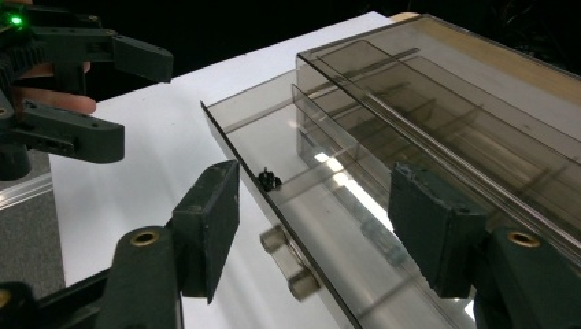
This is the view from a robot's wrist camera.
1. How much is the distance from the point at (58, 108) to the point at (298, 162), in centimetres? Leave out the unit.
18.6
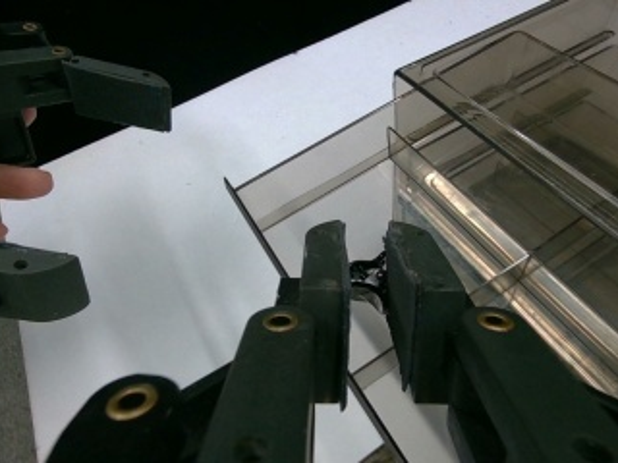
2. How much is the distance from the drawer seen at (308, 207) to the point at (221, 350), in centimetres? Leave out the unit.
9.6
